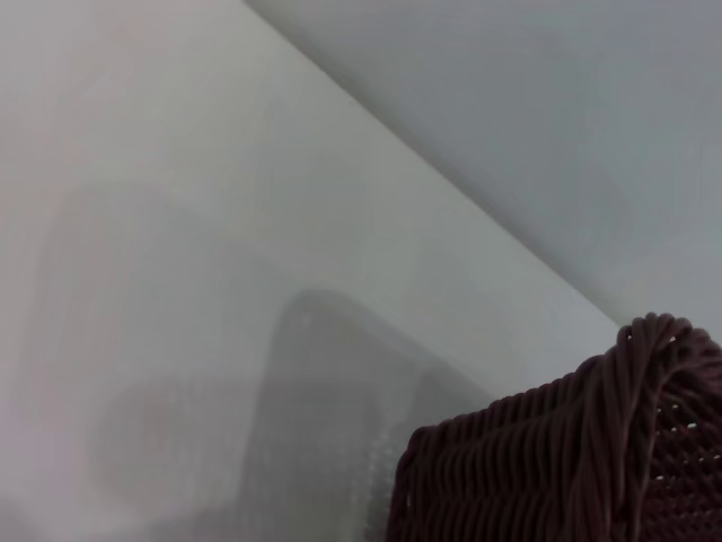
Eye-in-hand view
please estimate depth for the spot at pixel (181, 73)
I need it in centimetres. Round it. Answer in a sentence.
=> The camera is 27 centimeters from the spot at pixel (181, 73).
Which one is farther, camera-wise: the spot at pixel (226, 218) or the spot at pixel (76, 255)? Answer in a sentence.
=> The spot at pixel (226, 218) is the more distant one.
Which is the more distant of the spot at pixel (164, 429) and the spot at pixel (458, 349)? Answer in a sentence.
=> That's the spot at pixel (458, 349).
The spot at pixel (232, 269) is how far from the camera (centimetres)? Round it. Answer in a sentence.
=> That's 26 centimeters.
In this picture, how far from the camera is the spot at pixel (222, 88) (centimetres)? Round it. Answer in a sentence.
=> Its depth is about 28 centimeters.
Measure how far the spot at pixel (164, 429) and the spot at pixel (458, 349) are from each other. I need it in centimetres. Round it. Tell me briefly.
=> Close to 18 centimeters.
